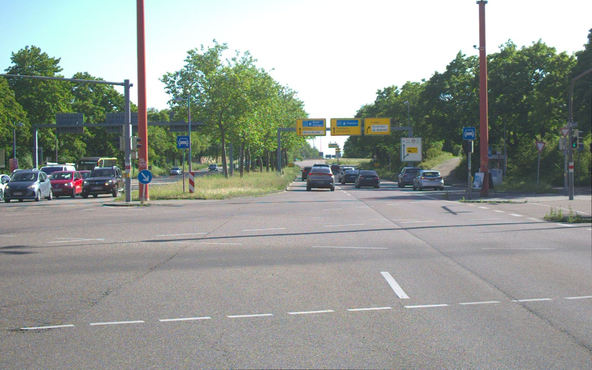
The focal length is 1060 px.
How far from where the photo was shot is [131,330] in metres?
10.2

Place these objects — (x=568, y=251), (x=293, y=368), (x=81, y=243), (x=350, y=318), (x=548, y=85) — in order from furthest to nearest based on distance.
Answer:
(x=548, y=85) → (x=81, y=243) → (x=568, y=251) → (x=350, y=318) → (x=293, y=368)

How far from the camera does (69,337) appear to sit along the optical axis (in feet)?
32.2

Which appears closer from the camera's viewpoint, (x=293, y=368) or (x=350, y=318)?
(x=293, y=368)

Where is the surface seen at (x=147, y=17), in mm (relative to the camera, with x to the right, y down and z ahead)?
(-6635, -7375, 47924)

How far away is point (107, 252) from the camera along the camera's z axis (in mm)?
18885

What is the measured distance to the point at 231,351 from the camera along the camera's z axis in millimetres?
9106

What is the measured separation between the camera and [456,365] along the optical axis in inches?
333

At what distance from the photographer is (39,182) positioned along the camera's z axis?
50.9m

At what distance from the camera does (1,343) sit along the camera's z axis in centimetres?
953

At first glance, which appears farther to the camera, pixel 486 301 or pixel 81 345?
pixel 486 301

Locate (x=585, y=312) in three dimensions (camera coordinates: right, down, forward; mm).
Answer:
(3192, 1430, 11571)

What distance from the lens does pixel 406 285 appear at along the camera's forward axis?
14.0 metres

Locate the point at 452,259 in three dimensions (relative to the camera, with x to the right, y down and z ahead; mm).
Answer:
(2674, 1311, 17855)

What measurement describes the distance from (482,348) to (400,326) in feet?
4.36

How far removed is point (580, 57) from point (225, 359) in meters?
66.8

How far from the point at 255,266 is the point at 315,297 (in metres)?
3.93

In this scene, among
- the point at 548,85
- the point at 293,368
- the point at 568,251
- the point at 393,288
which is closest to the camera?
the point at 293,368

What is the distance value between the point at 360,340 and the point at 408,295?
335 centimetres

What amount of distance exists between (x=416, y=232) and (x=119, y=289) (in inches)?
490

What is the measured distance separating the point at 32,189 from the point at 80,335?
41.7 metres

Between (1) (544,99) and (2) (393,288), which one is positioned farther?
(1) (544,99)

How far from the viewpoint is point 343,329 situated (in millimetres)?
10302
